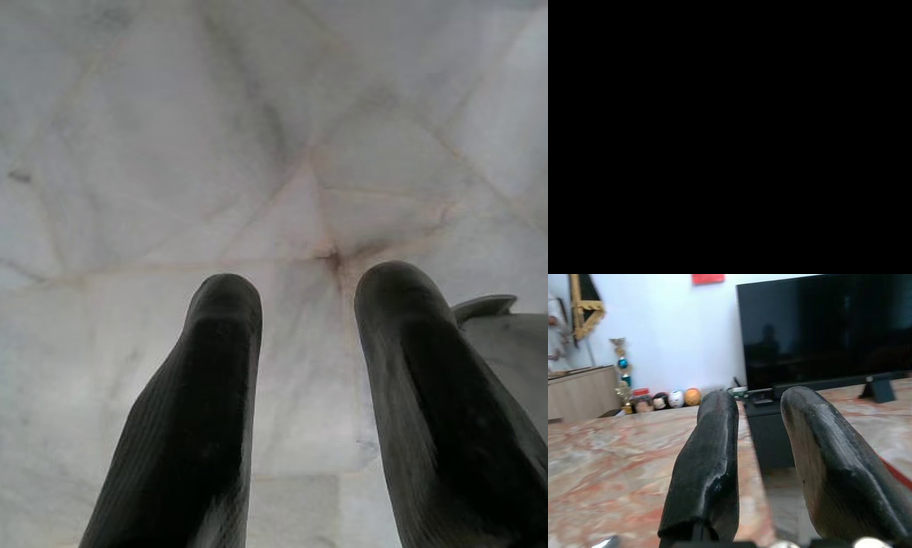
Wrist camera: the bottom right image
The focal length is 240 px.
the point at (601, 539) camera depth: 32.3 cm
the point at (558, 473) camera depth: 53.3 cm
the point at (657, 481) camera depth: 44.8 cm
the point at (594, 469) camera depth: 52.7 cm
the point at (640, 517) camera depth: 35.8 cm
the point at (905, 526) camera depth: 5.8 cm
